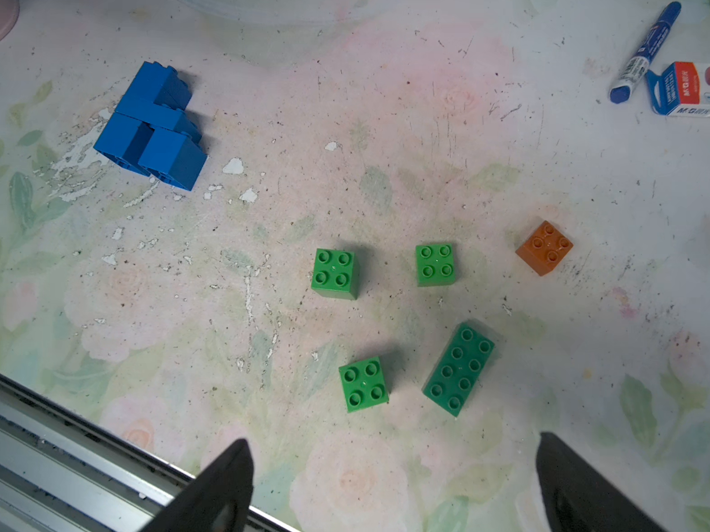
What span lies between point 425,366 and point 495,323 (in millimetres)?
71

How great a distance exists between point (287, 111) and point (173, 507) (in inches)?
13.22

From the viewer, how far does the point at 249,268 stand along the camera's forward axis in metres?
0.300

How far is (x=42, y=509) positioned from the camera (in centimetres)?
27.3

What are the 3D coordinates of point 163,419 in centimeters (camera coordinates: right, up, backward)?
(-16.2, -12.4, -27.8)

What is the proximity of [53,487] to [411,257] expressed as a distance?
35.2cm

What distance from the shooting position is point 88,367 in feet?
0.979

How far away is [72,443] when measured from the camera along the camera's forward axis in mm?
284

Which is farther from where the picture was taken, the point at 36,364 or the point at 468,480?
the point at 36,364

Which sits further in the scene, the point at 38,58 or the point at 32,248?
the point at 38,58

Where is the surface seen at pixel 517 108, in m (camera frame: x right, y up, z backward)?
(0.170, 0.152, -0.302)

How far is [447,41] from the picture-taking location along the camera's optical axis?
0.332 meters

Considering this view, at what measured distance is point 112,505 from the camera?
0.267 meters

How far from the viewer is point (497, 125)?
0.984 ft

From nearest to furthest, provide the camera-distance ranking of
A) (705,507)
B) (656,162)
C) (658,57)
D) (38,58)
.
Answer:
(705,507)
(656,162)
(658,57)
(38,58)

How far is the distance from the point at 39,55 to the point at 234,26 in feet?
0.745

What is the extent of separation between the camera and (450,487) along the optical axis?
23.3cm

